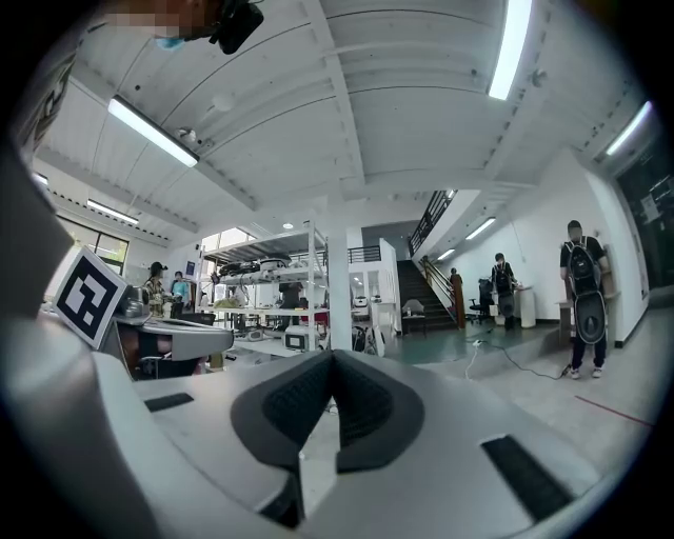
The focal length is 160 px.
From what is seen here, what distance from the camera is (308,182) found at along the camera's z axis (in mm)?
2058

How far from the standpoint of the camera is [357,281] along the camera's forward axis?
738.1cm

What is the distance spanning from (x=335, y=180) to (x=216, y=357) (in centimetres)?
272.7

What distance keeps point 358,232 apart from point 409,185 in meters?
5.57

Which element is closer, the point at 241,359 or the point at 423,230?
the point at 241,359

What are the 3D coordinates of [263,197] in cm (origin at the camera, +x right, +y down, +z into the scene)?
(-114.6, -111.7, 225.6)

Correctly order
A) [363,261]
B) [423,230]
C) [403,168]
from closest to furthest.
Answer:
1. [403,168]
2. [423,230]
3. [363,261]

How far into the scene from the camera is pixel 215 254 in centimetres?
185.9

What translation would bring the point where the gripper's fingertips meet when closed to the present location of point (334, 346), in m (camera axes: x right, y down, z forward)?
(-0.018, 0.798, 1.509)

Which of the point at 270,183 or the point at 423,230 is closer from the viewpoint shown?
the point at 270,183

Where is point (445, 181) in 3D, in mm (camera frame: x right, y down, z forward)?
(1502, -1193, 1774)

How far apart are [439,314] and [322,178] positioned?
3795 mm

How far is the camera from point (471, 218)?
271.9 cm

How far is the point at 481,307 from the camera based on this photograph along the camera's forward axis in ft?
9.61

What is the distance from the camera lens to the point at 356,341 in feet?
6.06

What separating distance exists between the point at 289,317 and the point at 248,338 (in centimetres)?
147.6

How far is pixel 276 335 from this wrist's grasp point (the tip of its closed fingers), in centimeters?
188.5

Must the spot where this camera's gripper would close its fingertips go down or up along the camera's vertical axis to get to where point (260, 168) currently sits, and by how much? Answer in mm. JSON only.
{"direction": "up", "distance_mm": 1314}

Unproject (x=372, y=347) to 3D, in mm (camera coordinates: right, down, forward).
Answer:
(445, 996, 1840)

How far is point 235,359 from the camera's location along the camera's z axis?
1453mm

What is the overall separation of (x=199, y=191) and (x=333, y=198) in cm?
206.3

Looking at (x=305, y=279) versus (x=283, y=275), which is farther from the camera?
(x=305, y=279)

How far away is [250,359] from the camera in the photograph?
59.95 inches

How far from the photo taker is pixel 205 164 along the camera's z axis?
142.3cm

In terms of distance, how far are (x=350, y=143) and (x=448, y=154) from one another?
1.27 metres

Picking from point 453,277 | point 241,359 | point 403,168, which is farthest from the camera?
point 453,277

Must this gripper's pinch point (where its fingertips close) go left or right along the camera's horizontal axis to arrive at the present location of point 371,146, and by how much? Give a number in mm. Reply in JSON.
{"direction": "right", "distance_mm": 396}
